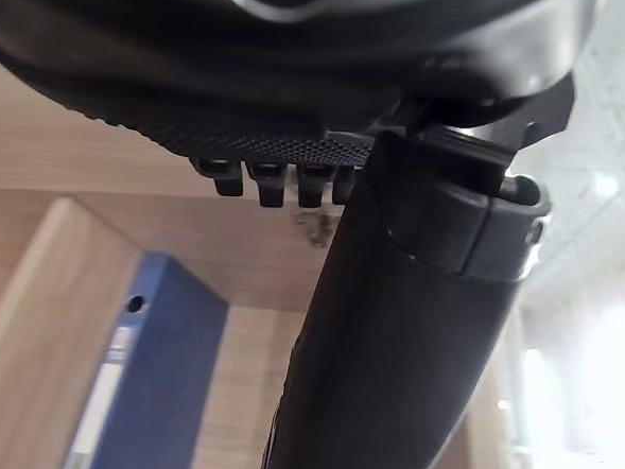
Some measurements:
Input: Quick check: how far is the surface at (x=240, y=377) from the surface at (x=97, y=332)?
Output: approximately 0.246 meters
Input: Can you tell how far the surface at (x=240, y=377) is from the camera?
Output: approximately 0.518 meters
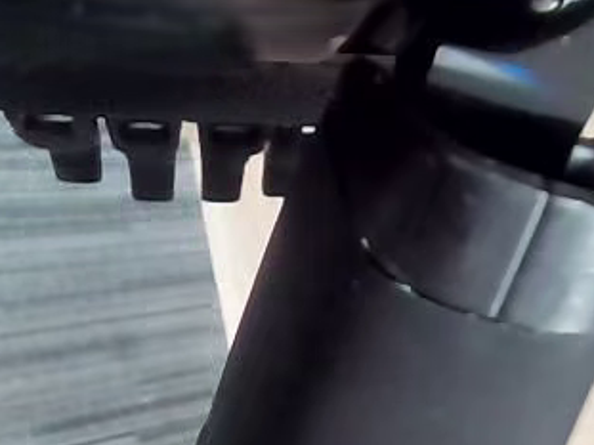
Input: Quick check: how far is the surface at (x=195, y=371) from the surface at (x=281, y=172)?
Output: approximately 0.532 meters
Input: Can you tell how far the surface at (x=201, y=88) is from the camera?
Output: approximately 0.077 meters
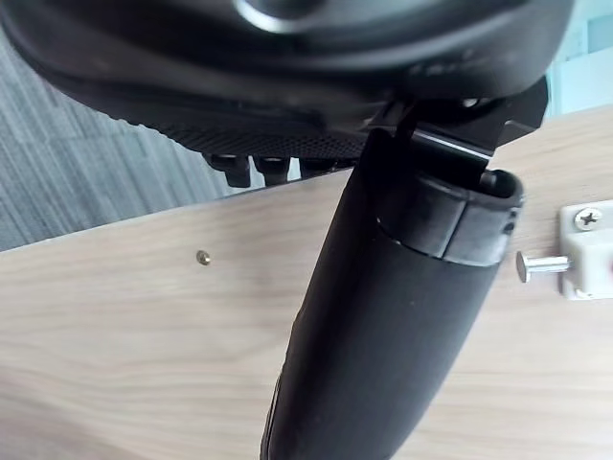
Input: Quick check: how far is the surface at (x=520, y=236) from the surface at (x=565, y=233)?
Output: approximately 0.018 meters
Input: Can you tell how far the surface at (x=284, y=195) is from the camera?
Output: approximately 0.187 meters
